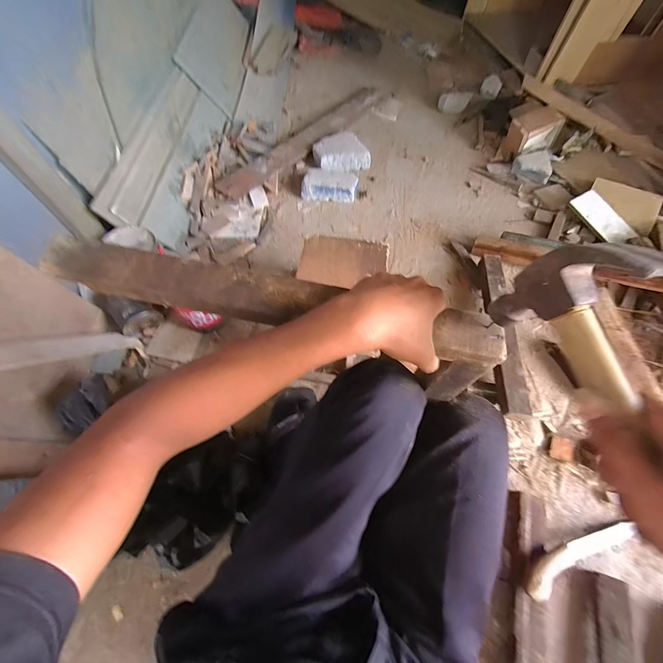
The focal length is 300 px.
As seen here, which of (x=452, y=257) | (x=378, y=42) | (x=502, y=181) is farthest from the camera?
(x=378, y=42)

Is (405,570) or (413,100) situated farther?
(413,100)

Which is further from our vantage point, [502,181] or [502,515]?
[502,181]

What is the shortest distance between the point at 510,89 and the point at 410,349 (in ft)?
6.30

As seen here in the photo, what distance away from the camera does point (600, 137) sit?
4.097 ft

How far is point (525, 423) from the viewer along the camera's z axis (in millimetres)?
804

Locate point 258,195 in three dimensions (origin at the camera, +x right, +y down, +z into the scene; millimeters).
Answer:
(-288, -536, 1191)

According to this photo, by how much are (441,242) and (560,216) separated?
478 mm

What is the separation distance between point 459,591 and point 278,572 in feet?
0.70

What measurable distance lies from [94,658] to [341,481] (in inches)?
29.04

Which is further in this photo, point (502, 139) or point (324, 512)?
point (502, 139)

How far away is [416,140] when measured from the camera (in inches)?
54.58

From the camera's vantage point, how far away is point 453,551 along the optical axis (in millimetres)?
363

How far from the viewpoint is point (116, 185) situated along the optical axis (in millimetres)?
937

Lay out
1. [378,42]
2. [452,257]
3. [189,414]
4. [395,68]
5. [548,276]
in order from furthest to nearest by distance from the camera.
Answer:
[378,42]
[395,68]
[452,257]
[189,414]
[548,276]

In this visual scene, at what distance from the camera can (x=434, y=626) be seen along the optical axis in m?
0.34

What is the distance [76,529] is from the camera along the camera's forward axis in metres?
0.21

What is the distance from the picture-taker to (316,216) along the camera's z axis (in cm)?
115.0

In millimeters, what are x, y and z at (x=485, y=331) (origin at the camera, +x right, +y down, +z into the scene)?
(160, 0, 314)

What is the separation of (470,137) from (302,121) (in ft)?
2.62

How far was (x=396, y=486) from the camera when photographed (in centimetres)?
41.6

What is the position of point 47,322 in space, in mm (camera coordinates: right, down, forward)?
(-634, -21, 676)

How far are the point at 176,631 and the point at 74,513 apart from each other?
247 mm
